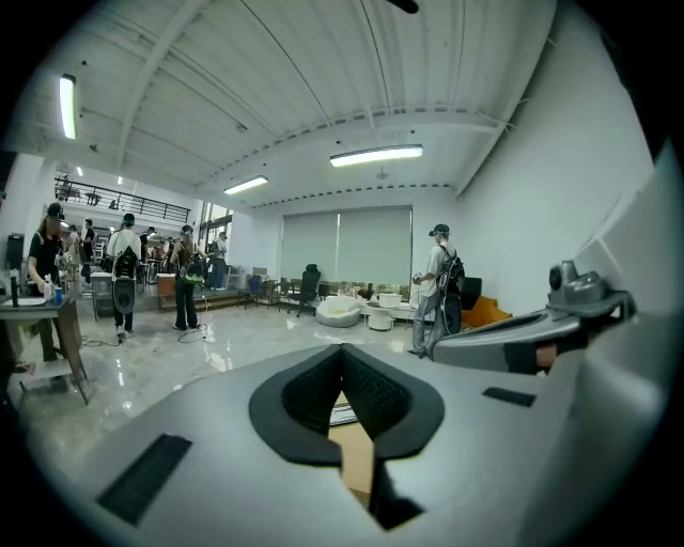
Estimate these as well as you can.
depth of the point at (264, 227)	4.4 m.
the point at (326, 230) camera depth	4.0 m.
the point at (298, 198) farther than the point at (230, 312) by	0.9 m.
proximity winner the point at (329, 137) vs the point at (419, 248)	The point at (329, 137).
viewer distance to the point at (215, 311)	2.8 m.
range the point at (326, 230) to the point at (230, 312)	2.9 m.
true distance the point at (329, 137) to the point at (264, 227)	3.5 m.
